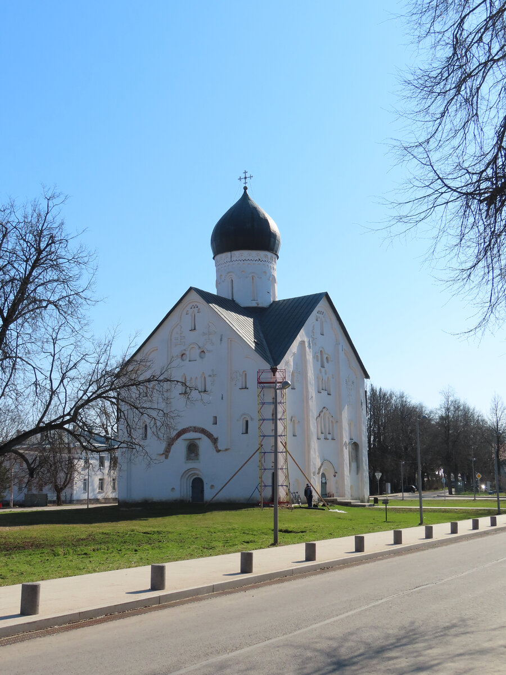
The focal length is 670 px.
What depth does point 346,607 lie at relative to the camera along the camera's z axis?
10188 mm

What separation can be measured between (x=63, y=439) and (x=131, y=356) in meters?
10.5

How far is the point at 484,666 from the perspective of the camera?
6883 millimetres

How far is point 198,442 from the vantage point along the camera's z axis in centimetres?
4284

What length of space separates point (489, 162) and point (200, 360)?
36.1 metres

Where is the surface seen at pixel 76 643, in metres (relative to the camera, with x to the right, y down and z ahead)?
(-2.22, 3.84, 8.43)

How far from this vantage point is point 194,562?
16.0 meters

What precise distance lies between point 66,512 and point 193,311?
15.1 metres

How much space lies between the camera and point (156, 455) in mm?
44562

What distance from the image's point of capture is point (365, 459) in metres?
49.2

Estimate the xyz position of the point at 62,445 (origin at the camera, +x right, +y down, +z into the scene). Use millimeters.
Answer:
(-6213, 3515, 21906)

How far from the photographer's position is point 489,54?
8.43 metres

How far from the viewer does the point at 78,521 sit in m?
30.0

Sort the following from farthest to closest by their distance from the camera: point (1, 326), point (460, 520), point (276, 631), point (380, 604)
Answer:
point (460, 520) → point (1, 326) → point (380, 604) → point (276, 631)

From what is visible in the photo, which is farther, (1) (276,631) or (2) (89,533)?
(2) (89,533)

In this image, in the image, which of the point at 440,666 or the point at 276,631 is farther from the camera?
the point at 276,631

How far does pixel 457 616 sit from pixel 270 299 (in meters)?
40.9

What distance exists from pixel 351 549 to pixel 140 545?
623cm

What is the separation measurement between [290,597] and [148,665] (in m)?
4.87

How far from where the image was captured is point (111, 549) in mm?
19047

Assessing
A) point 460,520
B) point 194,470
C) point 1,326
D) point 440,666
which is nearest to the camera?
point 440,666

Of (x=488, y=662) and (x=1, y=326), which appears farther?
(x=1, y=326)

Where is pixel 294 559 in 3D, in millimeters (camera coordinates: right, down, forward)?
(1035, 5480, 16578)
